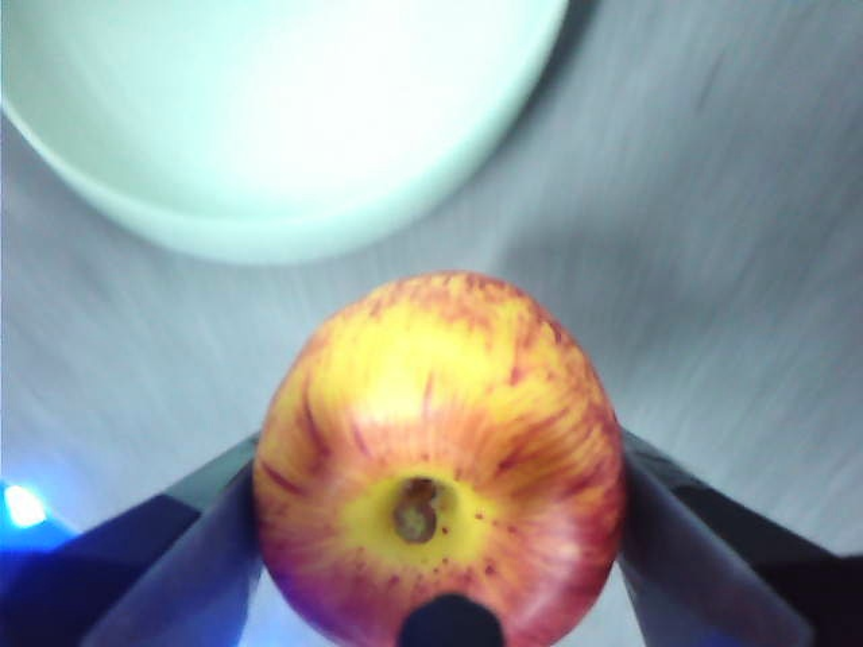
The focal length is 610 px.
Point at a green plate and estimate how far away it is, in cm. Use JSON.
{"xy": [271, 109], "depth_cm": 20.5}
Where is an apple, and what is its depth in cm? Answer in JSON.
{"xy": [438, 452], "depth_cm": 8.7}
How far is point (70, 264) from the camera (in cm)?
22.3
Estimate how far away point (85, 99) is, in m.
0.21
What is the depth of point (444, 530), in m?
0.10
